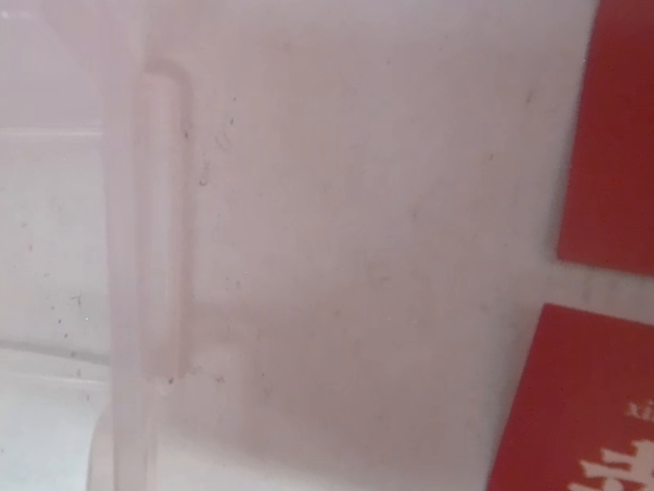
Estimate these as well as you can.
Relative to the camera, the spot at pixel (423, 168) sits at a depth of 6 inches.
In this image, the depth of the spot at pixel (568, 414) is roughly 6 inches.
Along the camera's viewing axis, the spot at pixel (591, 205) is 6 inches out.
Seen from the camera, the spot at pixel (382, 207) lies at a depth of 6 inches.
